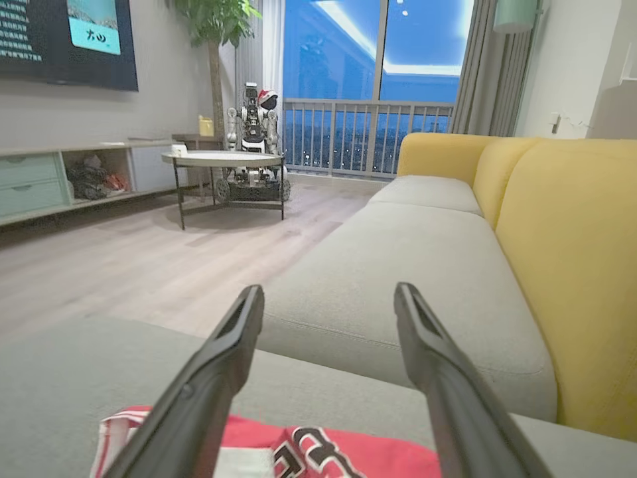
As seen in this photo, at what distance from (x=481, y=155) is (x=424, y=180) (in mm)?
395

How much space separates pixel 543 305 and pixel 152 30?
296.3 centimetres

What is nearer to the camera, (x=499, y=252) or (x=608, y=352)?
(x=608, y=352)

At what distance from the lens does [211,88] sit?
3.073m

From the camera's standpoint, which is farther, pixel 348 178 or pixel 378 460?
pixel 348 178

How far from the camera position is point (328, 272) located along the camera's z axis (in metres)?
0.720

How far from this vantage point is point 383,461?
0.713 ft

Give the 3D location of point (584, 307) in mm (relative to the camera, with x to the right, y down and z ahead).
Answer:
(407, 105, 489)

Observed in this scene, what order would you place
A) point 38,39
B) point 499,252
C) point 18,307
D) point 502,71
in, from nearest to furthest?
point 499,252 < point 18,307 < point 38,39 < point 502,71

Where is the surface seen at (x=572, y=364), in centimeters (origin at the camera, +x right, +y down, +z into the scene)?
(38.7, 19.1, 48.6)

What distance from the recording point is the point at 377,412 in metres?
0.348

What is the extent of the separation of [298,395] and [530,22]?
2833mm

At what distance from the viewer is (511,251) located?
96.5 centimetres

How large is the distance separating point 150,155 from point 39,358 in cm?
217.1

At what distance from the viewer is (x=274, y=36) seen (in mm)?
3253

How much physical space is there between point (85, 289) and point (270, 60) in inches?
112.82

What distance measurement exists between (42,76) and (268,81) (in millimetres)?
2042

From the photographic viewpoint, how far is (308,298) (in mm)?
627

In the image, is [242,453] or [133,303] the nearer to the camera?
[242,453]

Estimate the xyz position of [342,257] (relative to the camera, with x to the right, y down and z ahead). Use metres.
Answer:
(0.060, 0.045, 0.805)

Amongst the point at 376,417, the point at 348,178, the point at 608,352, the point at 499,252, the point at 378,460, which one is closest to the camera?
the point at 378,460

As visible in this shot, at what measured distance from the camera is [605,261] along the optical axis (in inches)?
18.09

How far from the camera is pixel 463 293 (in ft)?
2.158
